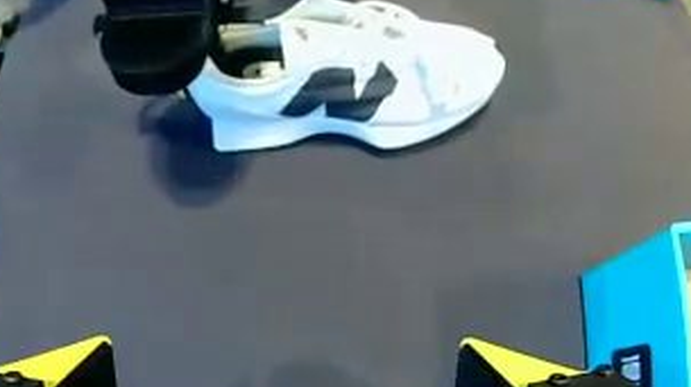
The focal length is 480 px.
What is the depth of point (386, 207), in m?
0.419
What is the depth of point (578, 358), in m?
0.347
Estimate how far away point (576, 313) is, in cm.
36.6
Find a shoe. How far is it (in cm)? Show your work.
Pixel: (388, 80)
Opposite edges: (345, 5), (347, 136)
Size in the image = √((347 - 345)² + (136 - 5)²) = 131 px
Physical size ≈ 11.5 cm
Distance = focal length · physical size / size in the image = 480 · 11.5 / 131 = 42.1 cm
